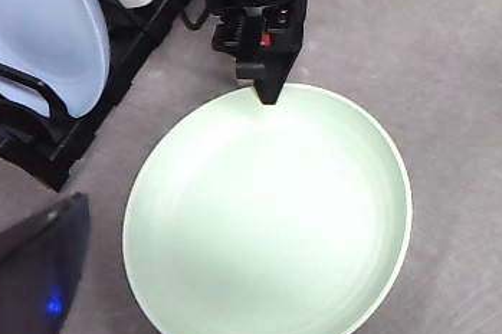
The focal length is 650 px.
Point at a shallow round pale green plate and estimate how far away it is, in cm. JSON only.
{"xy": [268, 220], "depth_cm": 46.1}
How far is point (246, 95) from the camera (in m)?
0.50
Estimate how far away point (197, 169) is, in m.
0.49
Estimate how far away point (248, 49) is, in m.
0.45
